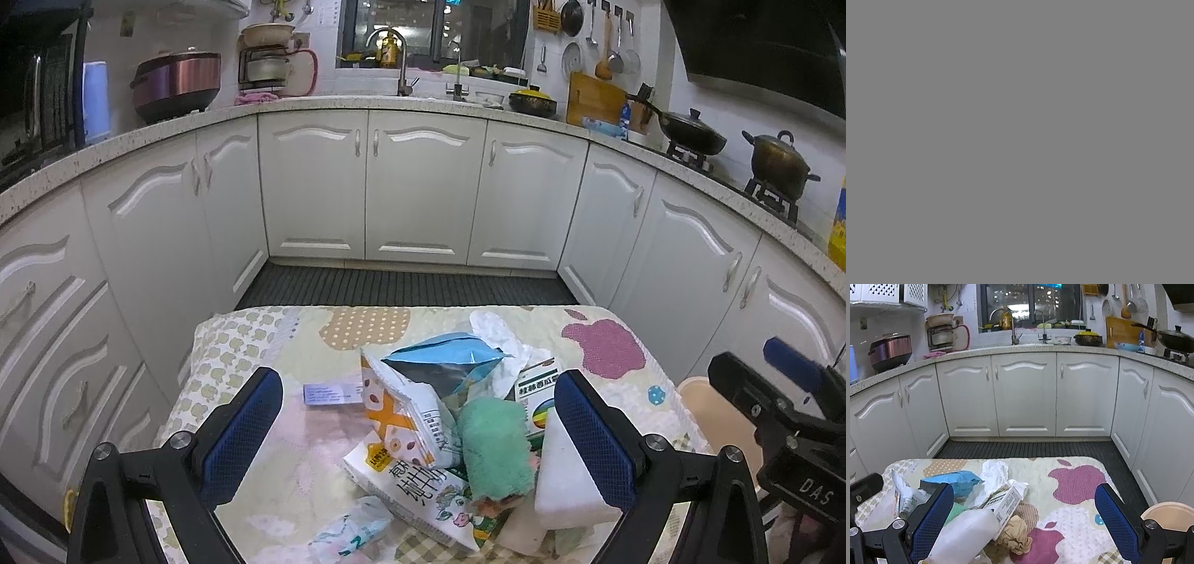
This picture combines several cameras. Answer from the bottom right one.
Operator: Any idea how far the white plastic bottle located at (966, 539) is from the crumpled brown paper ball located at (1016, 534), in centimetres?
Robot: 9.4 cm
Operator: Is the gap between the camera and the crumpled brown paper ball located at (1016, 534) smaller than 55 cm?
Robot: yes
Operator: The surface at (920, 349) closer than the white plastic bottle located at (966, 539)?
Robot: no
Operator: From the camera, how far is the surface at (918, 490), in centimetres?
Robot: 23.9 cm
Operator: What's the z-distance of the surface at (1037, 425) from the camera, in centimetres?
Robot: 142.4 cm
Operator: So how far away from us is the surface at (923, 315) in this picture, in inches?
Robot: 54.3 in
